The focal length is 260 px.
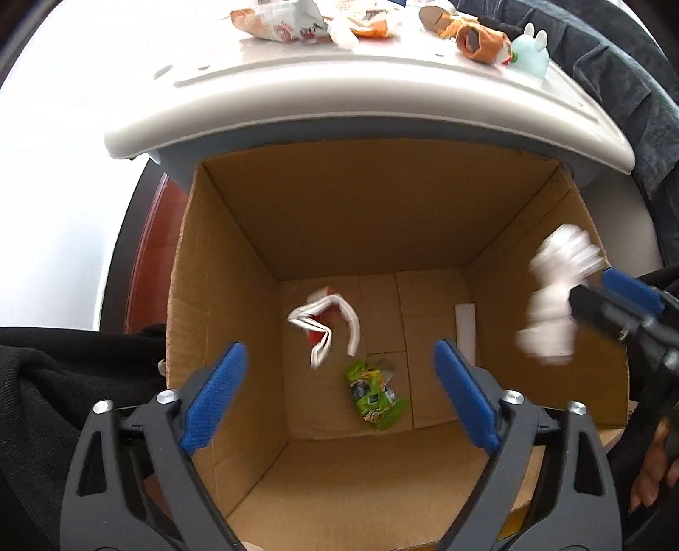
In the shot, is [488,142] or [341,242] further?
[341,242]

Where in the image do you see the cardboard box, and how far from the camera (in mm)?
(221, 263), 221 mm

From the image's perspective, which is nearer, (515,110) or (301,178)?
(515,110)

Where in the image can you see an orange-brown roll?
[481,43]

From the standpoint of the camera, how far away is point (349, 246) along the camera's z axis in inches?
13.81

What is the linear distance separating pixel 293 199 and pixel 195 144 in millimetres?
109

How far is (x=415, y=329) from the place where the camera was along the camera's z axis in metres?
0.429

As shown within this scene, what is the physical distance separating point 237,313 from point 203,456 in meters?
0.149

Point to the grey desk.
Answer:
(382, 98)

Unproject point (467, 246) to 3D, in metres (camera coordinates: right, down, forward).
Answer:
(0.198, -0.047, 0.377)

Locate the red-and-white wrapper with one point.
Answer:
(315,337)

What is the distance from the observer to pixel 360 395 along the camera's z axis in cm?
35.5

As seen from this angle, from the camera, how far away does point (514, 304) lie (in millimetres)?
319

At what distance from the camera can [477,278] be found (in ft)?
1.386

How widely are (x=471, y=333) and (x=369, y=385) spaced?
213 millimetres

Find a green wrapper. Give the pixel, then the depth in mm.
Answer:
(374, 401), 353 mm

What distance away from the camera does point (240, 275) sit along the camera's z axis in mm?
270

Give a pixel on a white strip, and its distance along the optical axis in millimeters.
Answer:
(465, 326), 428 millimeters

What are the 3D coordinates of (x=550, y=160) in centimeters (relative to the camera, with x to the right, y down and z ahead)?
(21.5, -12.0, 18.5)

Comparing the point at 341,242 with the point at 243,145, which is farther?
the point at 341,242

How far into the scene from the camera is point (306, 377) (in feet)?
1.323

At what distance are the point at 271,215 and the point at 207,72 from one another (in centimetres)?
16.8

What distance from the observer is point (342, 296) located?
0.448m
